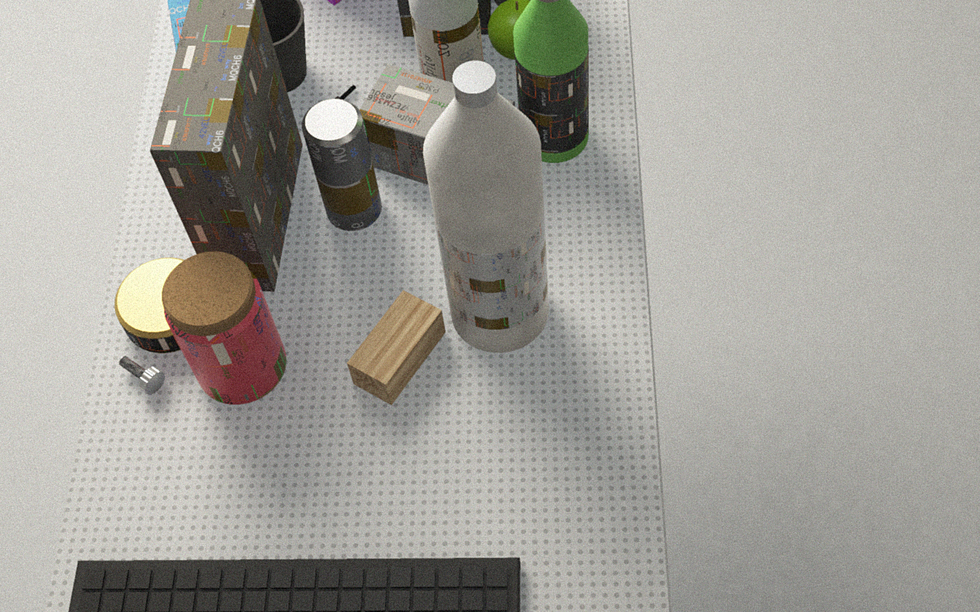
How far does the can near x=342, y=164 lie from the point of view of this shot (cm)? Roughly is fine. 114 centimetres.
please estimate depth for the bolt near x=146, y=377
Report lengths in cm. Roughly is fine. 114 centimetres.
How far from the camera would you say the jar near x=223, y=327 is (cm)? Roughly is fine. 104 centimetres.
So how far away from us is the box near x=229, y=136 in this picture (cm)? Roughly is fine. 105 centimetres.
